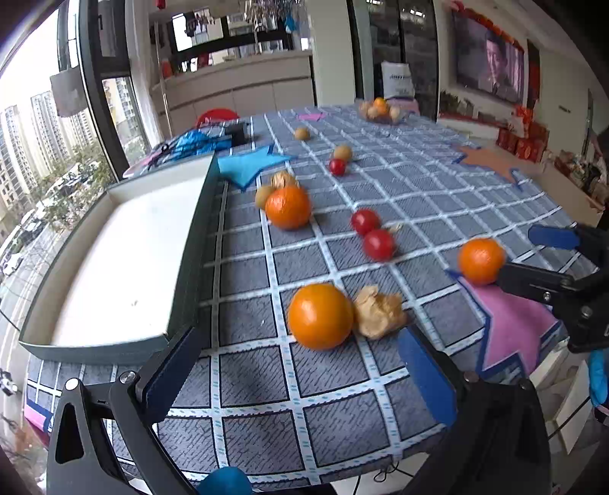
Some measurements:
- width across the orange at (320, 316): 3.4 cm
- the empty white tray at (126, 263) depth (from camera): 19.2 cm
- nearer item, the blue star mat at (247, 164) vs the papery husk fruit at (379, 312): The papery husk fruit
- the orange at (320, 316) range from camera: 10.7 cm
